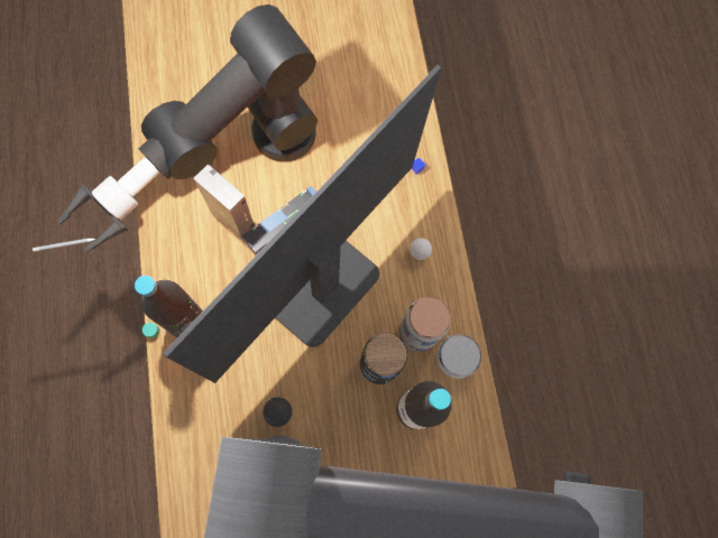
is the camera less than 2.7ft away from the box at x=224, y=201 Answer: no
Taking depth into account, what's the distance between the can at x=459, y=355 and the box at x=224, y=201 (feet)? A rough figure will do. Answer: 2ft
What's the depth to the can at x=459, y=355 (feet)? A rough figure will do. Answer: 4ft
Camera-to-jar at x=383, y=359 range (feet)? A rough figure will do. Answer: 4ft
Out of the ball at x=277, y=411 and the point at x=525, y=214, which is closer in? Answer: the ball at x=277, y=411
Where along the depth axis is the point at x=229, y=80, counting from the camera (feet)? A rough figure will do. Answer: 4ft
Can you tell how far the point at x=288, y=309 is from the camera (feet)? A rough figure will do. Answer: 4ft
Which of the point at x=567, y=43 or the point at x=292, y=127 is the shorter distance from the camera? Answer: the point at x=292, y=127
